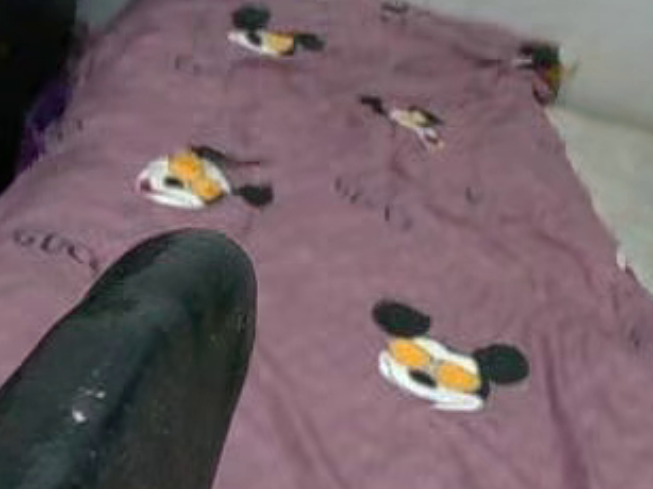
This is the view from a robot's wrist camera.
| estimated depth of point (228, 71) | 111 centimetres |
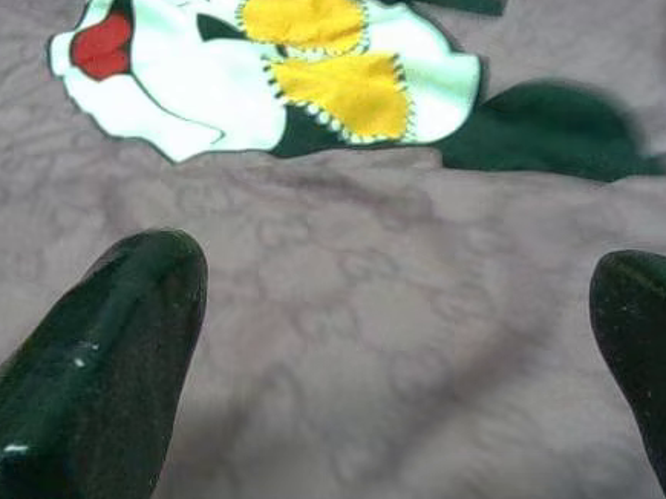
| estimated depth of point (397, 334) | 15 centimetres |
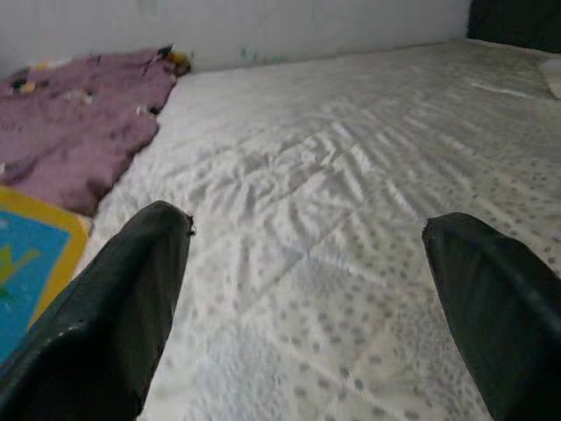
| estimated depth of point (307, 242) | 38 centimetres |
